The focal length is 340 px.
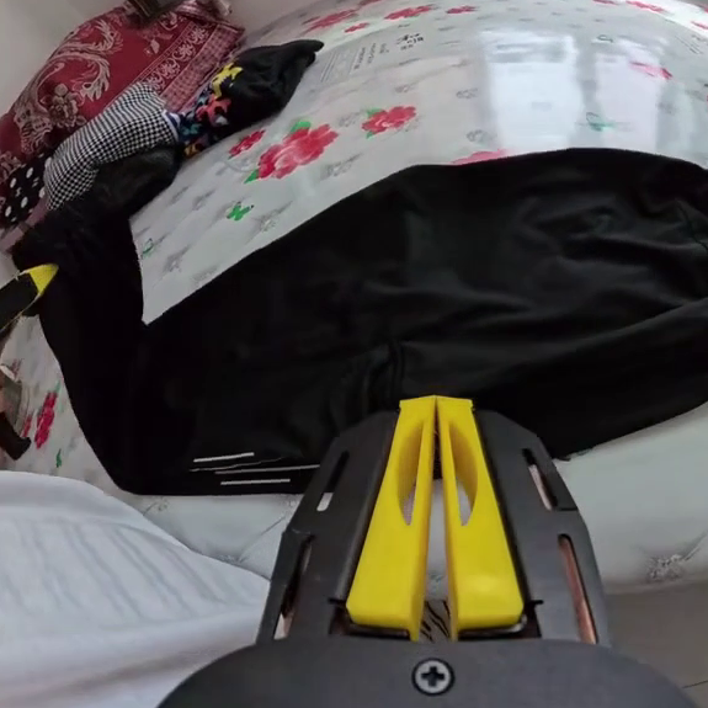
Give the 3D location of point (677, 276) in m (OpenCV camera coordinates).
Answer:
(0.324, -0.097, 0.252)

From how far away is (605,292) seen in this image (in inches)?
11.45

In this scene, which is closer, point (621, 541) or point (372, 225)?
point (621, 541)

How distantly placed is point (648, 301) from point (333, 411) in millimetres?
352

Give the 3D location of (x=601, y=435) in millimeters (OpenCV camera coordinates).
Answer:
(222, 68, 251)

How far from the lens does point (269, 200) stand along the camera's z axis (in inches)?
25.48

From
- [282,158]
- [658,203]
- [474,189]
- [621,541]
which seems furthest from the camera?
[282,158]

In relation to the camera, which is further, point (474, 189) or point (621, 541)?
point (474, 189)

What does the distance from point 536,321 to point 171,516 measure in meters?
0.522

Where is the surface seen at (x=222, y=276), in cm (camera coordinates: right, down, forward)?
(-21.5, -12.8, 54.9)

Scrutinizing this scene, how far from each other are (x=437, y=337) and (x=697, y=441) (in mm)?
287

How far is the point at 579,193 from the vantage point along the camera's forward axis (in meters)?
0.350

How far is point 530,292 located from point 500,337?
64 mm

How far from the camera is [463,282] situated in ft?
1.231

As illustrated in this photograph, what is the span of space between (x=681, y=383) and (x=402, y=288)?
316 millimetres

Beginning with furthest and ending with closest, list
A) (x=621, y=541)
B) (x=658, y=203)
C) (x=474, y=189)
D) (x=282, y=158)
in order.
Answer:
(x=282, y=158) > (x=474, y=189) > (x=658, y=203) > (x=621, y=541)

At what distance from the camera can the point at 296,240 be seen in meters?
0.513

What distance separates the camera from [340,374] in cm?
38.9

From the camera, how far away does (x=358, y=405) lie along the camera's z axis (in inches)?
13.96

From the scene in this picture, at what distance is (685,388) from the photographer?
0.720ft

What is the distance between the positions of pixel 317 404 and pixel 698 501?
1.348ft

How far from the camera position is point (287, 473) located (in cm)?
35.9

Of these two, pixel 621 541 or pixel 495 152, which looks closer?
pixel 621 541
